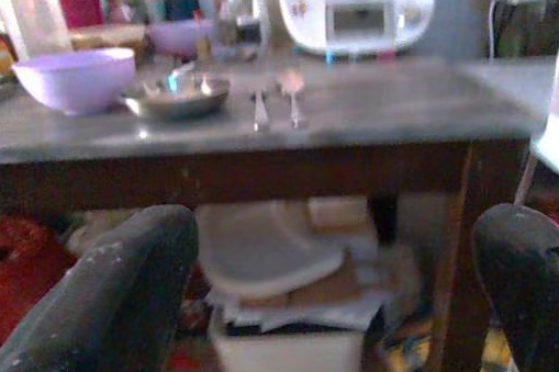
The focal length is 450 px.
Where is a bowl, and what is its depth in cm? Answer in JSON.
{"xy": [73, 77], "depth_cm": 51.7}
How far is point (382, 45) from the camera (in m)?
0.80
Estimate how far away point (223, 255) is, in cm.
90.5
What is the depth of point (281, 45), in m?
1.02
